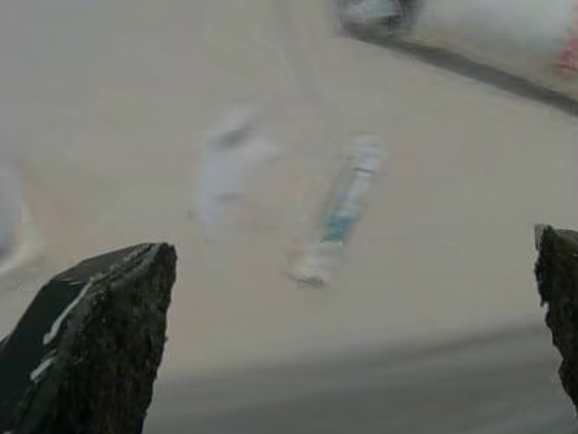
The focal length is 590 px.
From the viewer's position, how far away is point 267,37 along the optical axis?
0.596 m

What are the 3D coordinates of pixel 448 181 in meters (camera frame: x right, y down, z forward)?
(0.131, -0.029, 0.481)

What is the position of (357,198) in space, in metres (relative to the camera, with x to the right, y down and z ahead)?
(0.055, -0.014, 0.463)

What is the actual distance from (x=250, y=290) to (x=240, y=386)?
0.067 m

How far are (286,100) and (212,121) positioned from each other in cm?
7.0

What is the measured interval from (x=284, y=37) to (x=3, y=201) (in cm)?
31.1

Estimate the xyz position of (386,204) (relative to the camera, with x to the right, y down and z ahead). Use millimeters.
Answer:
(78, -10, 468)

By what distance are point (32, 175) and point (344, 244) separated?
10.26 inches

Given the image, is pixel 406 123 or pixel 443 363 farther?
pixel 406 123

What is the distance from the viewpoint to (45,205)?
0.465m

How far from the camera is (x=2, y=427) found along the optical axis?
5.9 cm

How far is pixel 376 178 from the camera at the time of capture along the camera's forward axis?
482 mm

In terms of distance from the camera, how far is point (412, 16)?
541mm

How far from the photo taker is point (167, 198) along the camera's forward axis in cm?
47.2

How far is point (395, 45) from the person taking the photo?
0.583 meters

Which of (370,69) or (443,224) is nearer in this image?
(443,224)

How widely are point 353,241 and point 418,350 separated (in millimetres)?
92

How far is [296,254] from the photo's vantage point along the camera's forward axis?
444 mm

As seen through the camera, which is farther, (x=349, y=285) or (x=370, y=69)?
(x=370, y=69)

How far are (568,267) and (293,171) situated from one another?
39.9cm

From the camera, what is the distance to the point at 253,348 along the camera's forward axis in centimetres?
40.7
